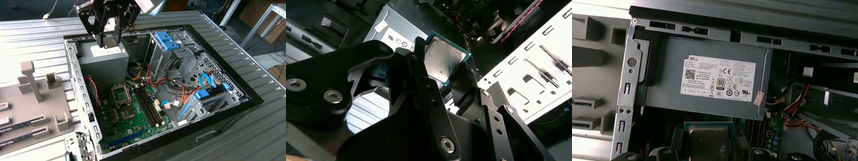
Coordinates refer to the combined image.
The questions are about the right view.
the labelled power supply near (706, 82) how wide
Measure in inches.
3.1 in

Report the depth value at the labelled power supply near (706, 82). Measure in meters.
0.218 m

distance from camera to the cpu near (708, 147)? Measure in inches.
5.9 in

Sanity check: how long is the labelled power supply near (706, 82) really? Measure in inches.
4.7 in

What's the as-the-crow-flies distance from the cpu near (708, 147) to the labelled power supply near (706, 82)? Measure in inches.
3.1 in

